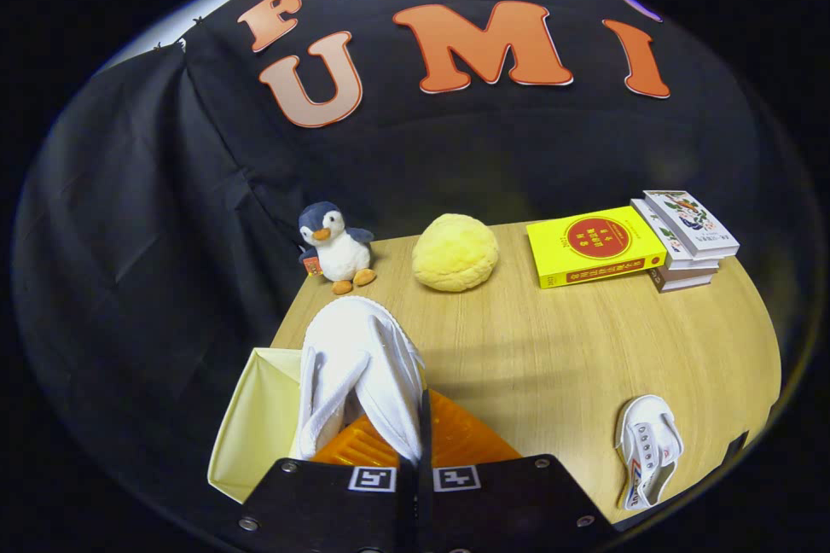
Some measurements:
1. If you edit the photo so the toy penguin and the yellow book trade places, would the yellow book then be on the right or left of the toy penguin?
left
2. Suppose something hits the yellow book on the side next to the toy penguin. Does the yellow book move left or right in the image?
right
